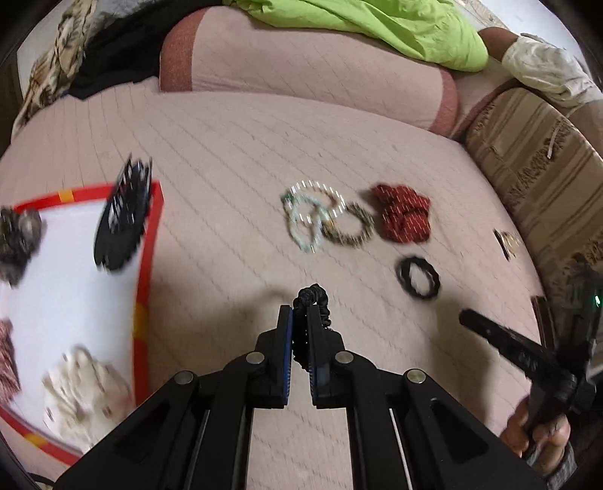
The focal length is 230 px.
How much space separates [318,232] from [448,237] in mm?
199

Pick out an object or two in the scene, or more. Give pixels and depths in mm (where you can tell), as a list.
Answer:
- bed (234, 151): 270 mm
- black beaded bracelet (313, 298)

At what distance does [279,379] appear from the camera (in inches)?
2.80

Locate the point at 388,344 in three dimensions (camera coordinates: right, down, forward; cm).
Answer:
(8.0, 8.3, 18.9)

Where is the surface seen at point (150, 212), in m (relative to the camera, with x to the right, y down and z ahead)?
(-0.129, -0.034, 0.168)

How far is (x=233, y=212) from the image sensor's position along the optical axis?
22.4 centimetres

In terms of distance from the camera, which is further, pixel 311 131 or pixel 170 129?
pixel 311 131

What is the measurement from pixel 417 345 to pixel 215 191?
26.1 centimetres

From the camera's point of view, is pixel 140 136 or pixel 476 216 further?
pixel 476 216

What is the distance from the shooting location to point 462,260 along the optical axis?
0.267m

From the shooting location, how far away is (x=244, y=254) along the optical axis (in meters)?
0.203

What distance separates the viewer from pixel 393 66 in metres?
0.383

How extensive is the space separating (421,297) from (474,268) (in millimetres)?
130

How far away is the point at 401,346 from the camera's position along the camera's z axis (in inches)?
7.45

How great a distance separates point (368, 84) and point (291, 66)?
181 millimetres

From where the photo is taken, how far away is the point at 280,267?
20.6 centimetres

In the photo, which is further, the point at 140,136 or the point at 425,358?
the point at 140,136

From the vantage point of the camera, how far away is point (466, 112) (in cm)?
46.2
